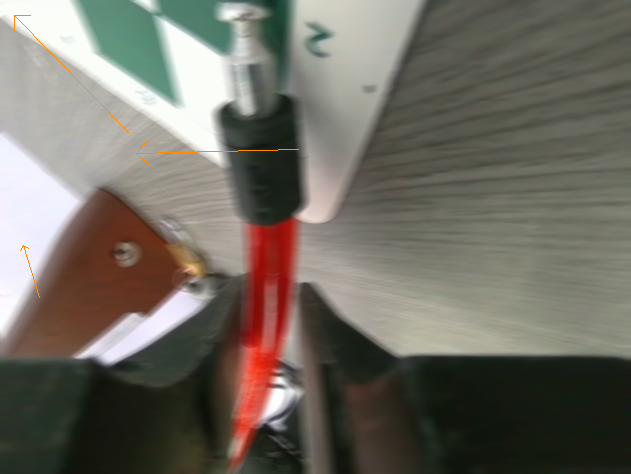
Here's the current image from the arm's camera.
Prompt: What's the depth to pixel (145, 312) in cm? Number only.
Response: 37.6

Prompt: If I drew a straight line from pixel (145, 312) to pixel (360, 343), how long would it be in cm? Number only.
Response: 33.5

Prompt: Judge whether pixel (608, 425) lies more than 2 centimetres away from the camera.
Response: yes

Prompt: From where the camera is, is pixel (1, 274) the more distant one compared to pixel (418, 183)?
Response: yes

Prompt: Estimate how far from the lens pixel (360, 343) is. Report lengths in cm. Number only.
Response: 8.9

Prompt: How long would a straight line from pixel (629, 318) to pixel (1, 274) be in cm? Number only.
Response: 71.6

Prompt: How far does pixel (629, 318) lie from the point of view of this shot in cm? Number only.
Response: 9.0

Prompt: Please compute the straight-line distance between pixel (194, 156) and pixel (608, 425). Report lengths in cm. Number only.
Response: 15.6

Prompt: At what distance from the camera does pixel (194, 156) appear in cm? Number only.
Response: 16.5

